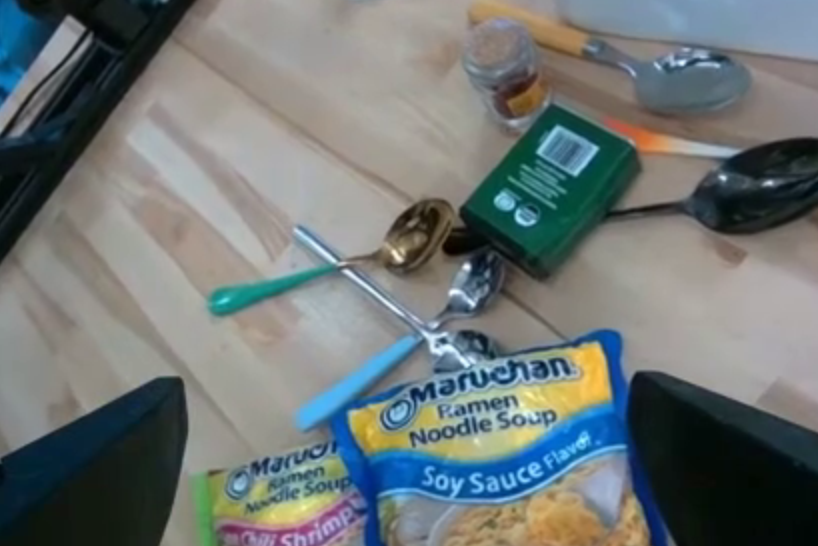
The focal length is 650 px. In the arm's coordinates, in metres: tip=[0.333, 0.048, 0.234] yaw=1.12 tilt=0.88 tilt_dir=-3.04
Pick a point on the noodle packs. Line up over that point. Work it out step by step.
Noodle packs: pixel (503, 469)
Where the gripper would land: (654, 492)
Error right in the picture ≈ -0.057 m
Error up in the picture ≈ 0.010 m
Picture right, in the arm's axes = (cos(yaw), sin(yaw)) = (cos(1.12), sin(1.12)) = (0.436, 0.900)
Picture up, in the arm's axes = (-sin(yaw), cos(yaw)) = (-0.900, 0.436)
Move = error right × picture right + error up × picture up = -0.057 × (0.436, 0.900) + 0.010 × (-0.900, 0.436) = (-0.034, -0.047) m
New position = tip + move = (0.333, 0.048) + (-0.034, -0.047) = (0.299, 0.001) m
Length of the move = √((-0.034)² + (-0.047)²) = 0.058 m
Lined up before the move (within 0.02 m)? 0.058 ≥ 0.02, so no
